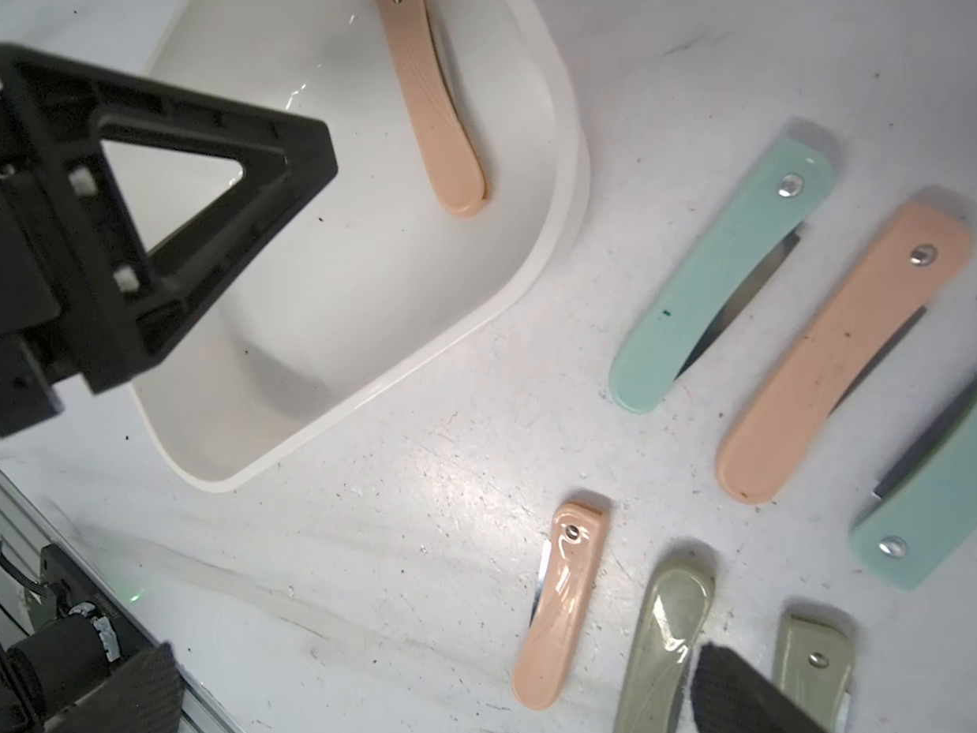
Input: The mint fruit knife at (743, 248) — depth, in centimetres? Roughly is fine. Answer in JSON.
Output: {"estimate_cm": 18}
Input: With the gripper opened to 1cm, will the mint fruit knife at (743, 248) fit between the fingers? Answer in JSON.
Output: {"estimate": false}
